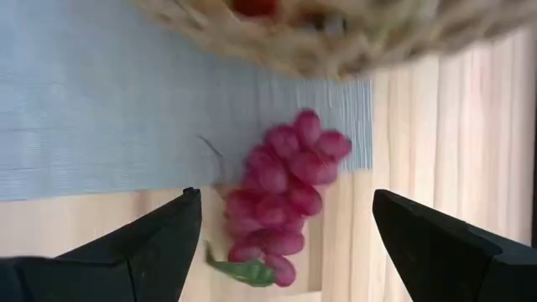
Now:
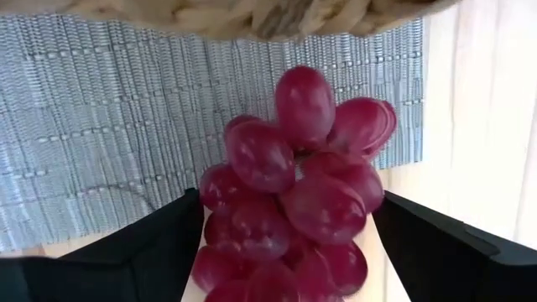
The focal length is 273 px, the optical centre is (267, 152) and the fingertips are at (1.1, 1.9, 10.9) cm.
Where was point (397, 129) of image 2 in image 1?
[355, 147]
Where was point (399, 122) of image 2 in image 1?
[358, 143]
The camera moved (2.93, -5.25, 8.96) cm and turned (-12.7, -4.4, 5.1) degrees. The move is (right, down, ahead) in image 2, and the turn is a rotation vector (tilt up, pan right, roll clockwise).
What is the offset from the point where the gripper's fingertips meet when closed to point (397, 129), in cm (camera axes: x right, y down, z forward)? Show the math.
Same point in image 1: (355, 147)
Lens distortion: small
Corrected for the turn = (355, 147) rotated by (12.7, 4.4, -5.1) degrees = (379, 75)
Disparity in y = 75 − 129 = -54 px
Pixels from centre = 75 − 152 = -77 px
Depth = (focal length × move down − pixels from centre × move ahead) / disparity = (273 × (-5.25) − (-77) × 8.96) / (-54) = (-1433.25 − (-689.92)) / (-54) = -743.33 / (-54) = 13.8 cm
Right of the camera = (x − centre x) × depth / focal length = (397 − 267) × 13.8 / 273 = 6.6 cm
Down from the camera = (y − centre y) × depth / focal length = (129 − 152) × 13.8 / 273 = -1.2 cm
From the fingertips = (right, down, depth) − fingertips = (6.6, -1.2, 13.8) − (1.1, 1.9, 10.9) = (5.5, -3.1, 2.9) cm
Between the fingers? no
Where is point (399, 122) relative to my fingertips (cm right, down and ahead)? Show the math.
Same point in image 1: (358, 143)
Lens distortion: small
Corrected for the turn = (358, 143) rotated by (12.7, 4.4, -5.1) degrees = (382, 70)
Disparity in y = 70 − 122 = -52 px
Pixels from centre = 70 − 152 = -82 px
Depth = (focal length × move down − pixels from centre × move ahead) / disparity = (273 × (-5.25) − (-82) × 8.96) / (-52) = (-1433.25 − (-734.72)) / (-52) = -698.53 / (-52) = 13.4 cm
Right of the camera = (x − centre x) × depth / focal length = (399 − 267) × 13.4 / 273 = 6.5 cm
Down from the camera = (y − centre y) × depth / focal length = (122 − 152) × 13.4 / 273 = -1.5 cm
From the fingertips = (right, down, depth) − fingertips = (6.5, -1.5, 13.4) − (1.1, 1.9, 10.9) = (5.4, -3.4, 2.5) cm
Between the fingers? no
